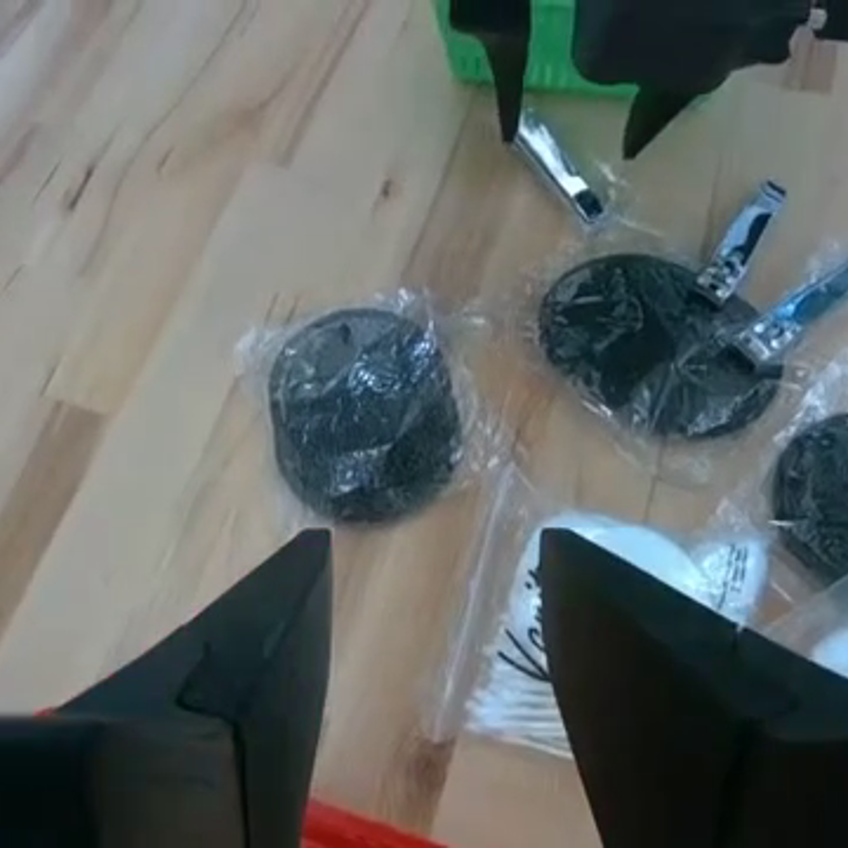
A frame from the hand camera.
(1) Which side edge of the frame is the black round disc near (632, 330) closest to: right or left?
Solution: right
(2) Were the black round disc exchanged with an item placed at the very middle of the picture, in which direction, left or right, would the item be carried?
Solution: right
